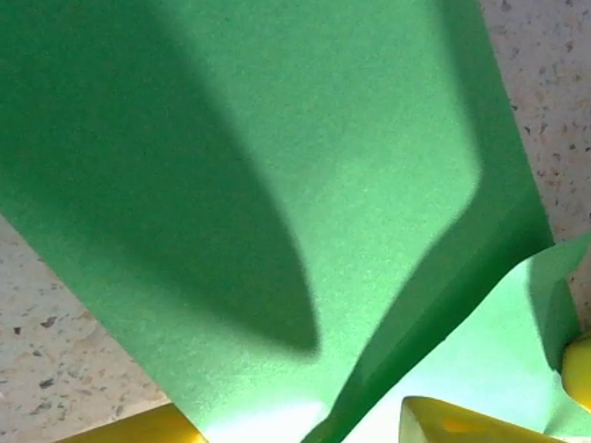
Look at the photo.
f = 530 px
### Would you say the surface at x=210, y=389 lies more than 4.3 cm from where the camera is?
yep

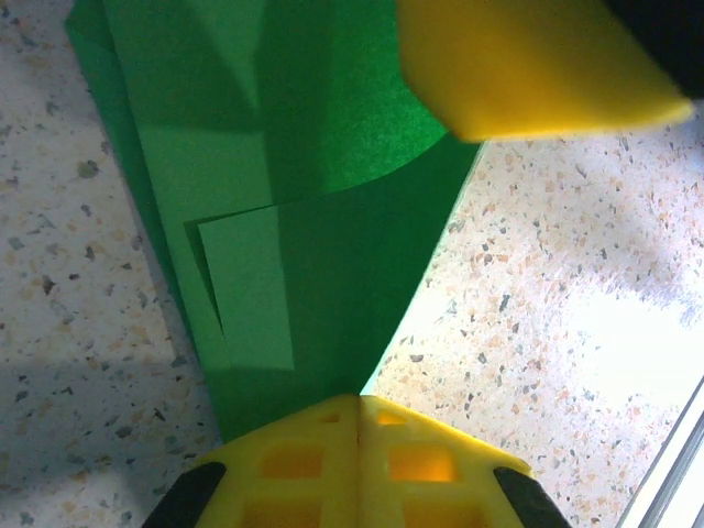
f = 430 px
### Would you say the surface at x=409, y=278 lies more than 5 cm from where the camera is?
yep

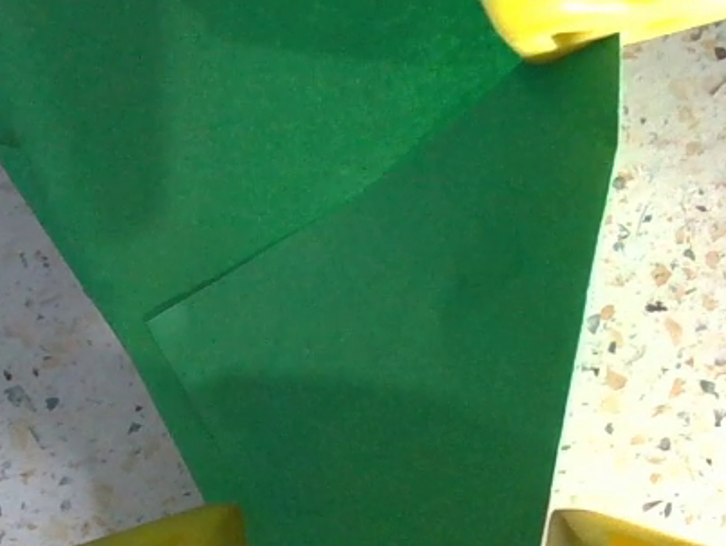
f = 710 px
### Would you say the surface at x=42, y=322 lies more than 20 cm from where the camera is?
nope

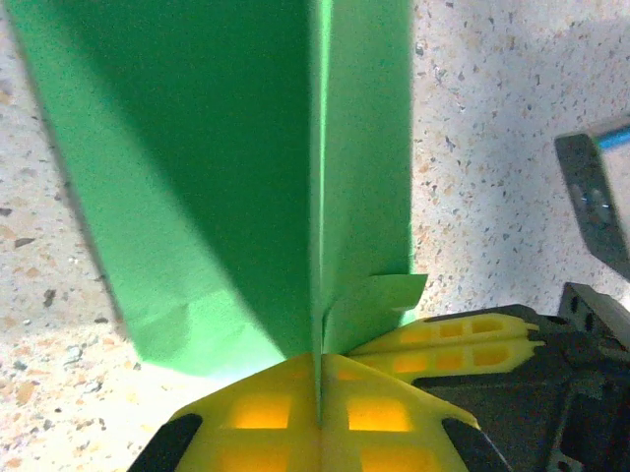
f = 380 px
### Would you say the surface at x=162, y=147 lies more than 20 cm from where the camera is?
nope

